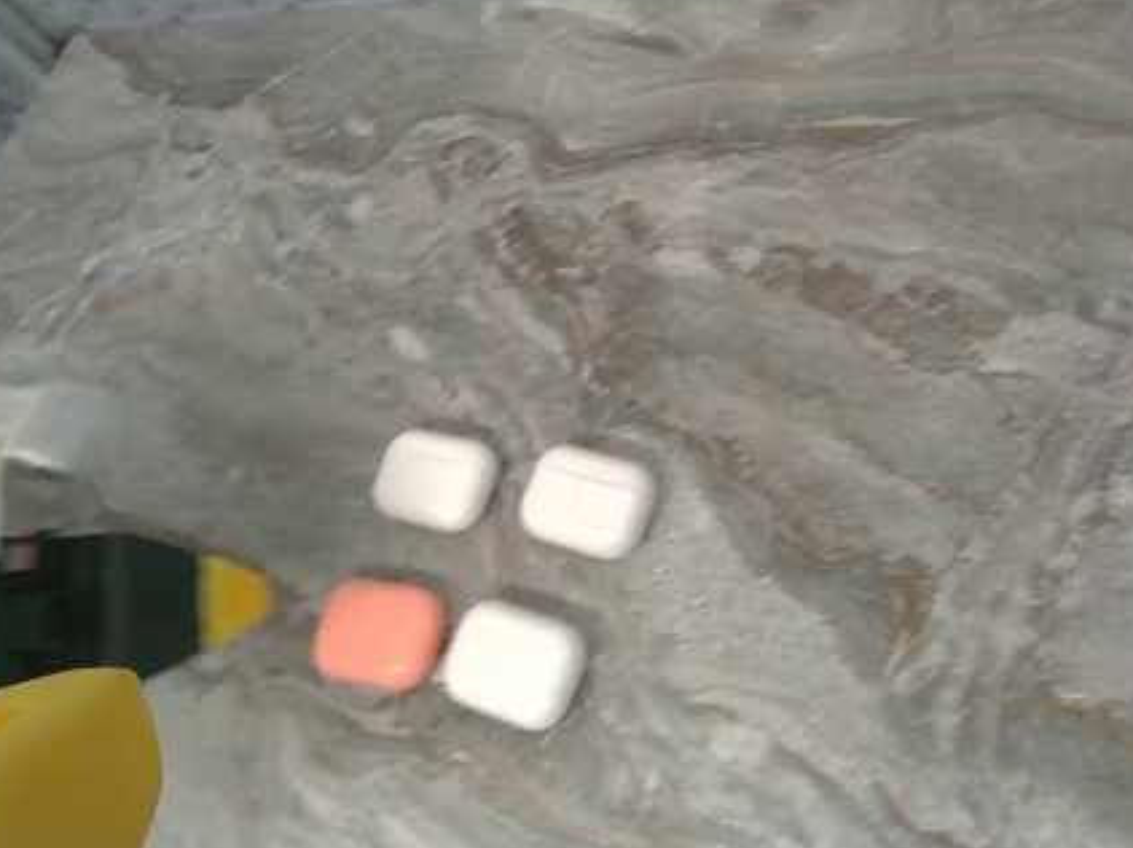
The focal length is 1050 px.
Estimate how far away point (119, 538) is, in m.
0.40
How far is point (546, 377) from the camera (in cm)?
52.2
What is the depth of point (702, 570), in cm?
44.5
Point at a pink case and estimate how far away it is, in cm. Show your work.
Position in the image: (379, 634)
Edge pixels: (368, 689), (392, 584)
Apparent size = sqrt((392 - 368)^2 + (689 - 584)^2) = 108 px
Physical size: about 4.4 cm
Depth = focal length * physical size / apparent size = 1050 * 4.4 / 108 = 42.8 cm
